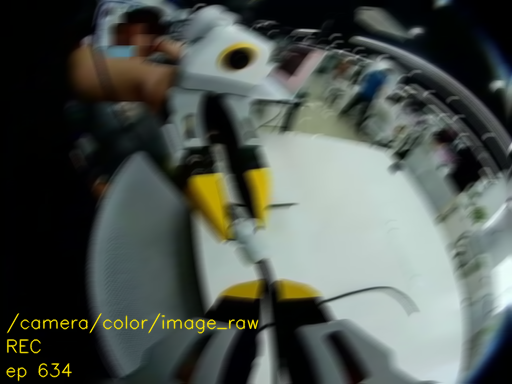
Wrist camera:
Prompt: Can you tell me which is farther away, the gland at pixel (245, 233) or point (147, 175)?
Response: Point (147, 175)

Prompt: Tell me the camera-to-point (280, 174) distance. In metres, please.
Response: 0.499 m

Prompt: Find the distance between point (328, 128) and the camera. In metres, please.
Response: 2.686 m

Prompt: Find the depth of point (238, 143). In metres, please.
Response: 0.140 m

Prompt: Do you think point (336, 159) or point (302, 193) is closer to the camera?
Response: Point (302, 193)

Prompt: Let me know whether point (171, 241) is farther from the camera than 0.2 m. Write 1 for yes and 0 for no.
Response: 1

